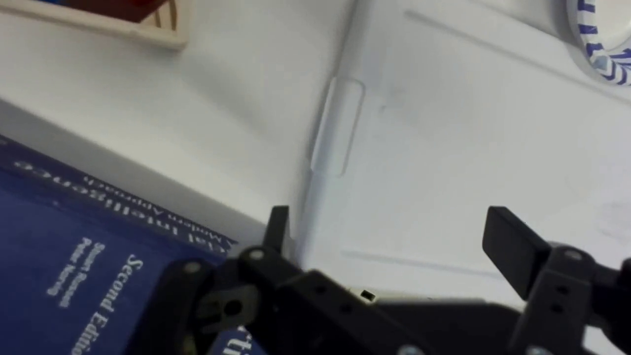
Quick check: how far is the spot at (141, 222) from the white lid at (458, 163) (inches)? -> 9.0 inches
So how far away from us is the white lid at (458, 163) in this picture (inches)? -> 11.3 inches
What depth would a depth sensor at the camera report for the spot at (86, 230) (inches)? -> 6.4 inches
